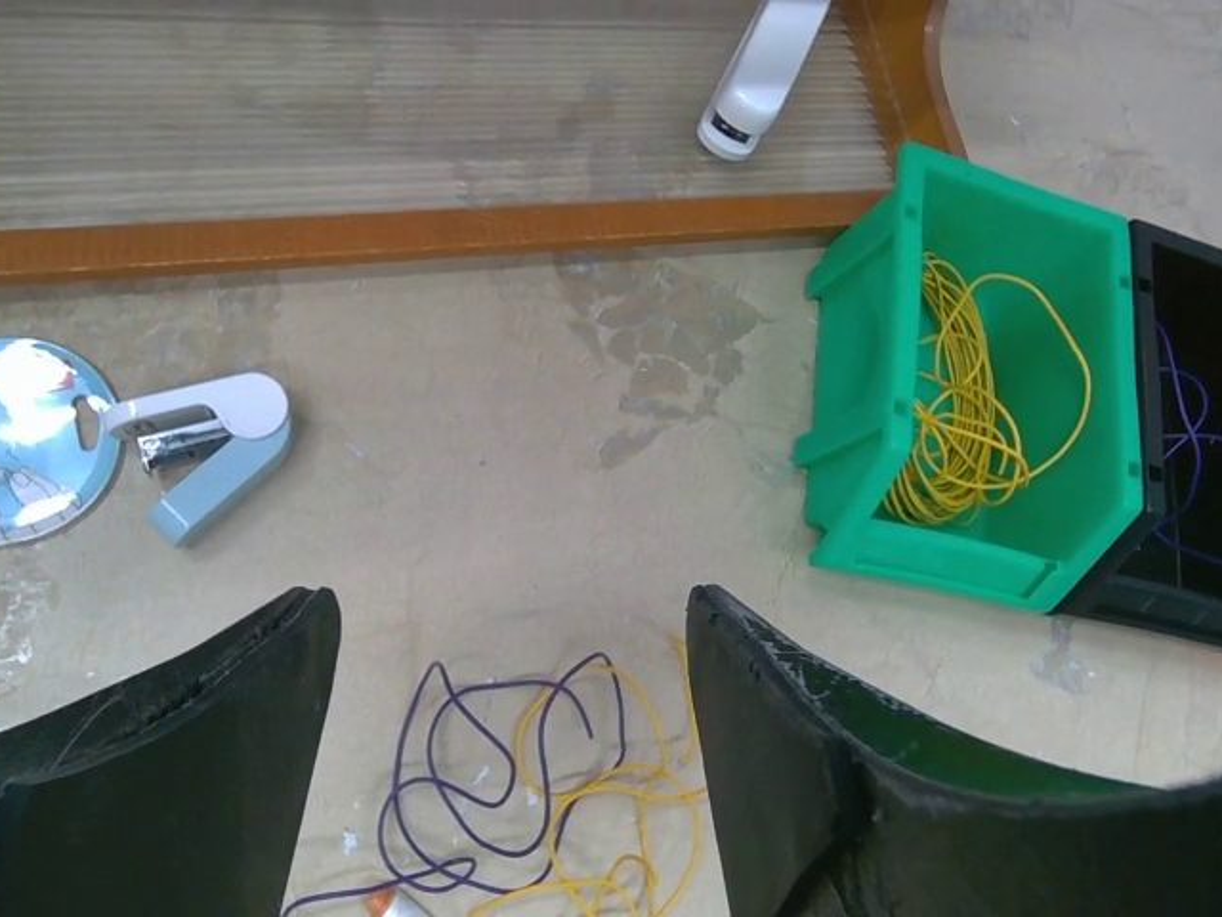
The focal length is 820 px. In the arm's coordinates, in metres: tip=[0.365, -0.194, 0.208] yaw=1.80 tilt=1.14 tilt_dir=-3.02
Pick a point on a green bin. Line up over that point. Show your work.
Green bin: at (965, 214)
Going straight down, the gripper lands at: (414, 667)
Error right in the image ≈ 0.233 m
Error up in the image ≈ 0.202 m
Image right, in the arm's axes = (cos(yaw), sin(yaw)) = (cos(1.80), sin(1.80)) = (-0.227, 0.974)
Image up, in the arm's axes = (-sin(yaw), cos(yaw)) = (-0.974, -0.227)
Move = error right · image right + error up · image up = 0.233 · (-0.227, 0.974) + 0.202 · (-0.974, -0.227) = (-0.250, 0.181) m
New position = tip + move = (0.365, -0.194) + (-0.250, 0.181) = (0.115, -0.013) m
Distance to move = √((-0.250)² + 0.181²) = 0.309 m
Lined up before the move (within 0.02 m)? 0.309 ≥ 0.02, so no
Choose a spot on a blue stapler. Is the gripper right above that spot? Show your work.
Blue stapler: at (216, 421)
Going straight down, the gripper lands at: (414, 667)
Error right in the image ≈ -0.081 m
Error up in the image ≈ 0.087 m
Image right, in the arm's axes = (cos(yaw), sin(yaw)) = (cos(1.80), sin(1.80)) = (-0.227, 0.974)
Image up, in the arm's axes = (-sin(yaw), cos(yaw)) = (-0.974, -0.227)
Move = error right · image right + error up · image up = -0.081 · (-0.227, 0.974) + 0.087 · (-0.974, -0.227) = (-0.066, -0.099) m
New position = tip + move = (0.365, -0.194) + (-0.066, -0.099) = (0.299, -0.293) m
Distance to move = √((-0.066)² + (-0.099)²) = 0.119 m
Lined up (within 0.02 m)? 0.119 ≥ 0.02, so no
